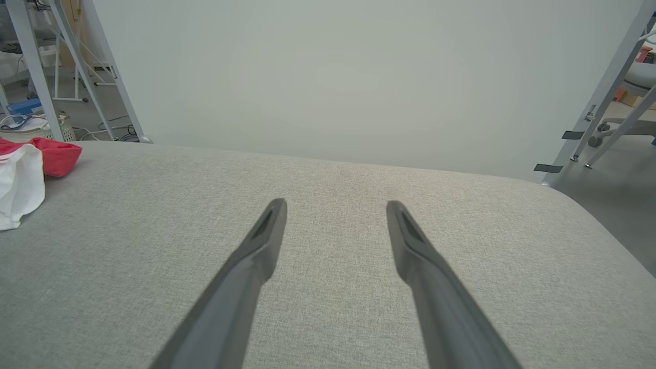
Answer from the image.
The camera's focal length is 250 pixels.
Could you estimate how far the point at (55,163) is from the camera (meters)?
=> Roughly 0.362 meters.
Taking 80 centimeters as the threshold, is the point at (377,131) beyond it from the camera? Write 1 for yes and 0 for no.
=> 0
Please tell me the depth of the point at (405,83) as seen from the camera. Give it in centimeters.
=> That's 56.0 centimeters.
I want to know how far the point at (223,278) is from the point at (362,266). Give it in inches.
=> Straight line: 8.3 inches.
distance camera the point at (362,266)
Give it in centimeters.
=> It's about 26.1 centimeters away.
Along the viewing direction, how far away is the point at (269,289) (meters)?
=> Depth: 0.236 meters.
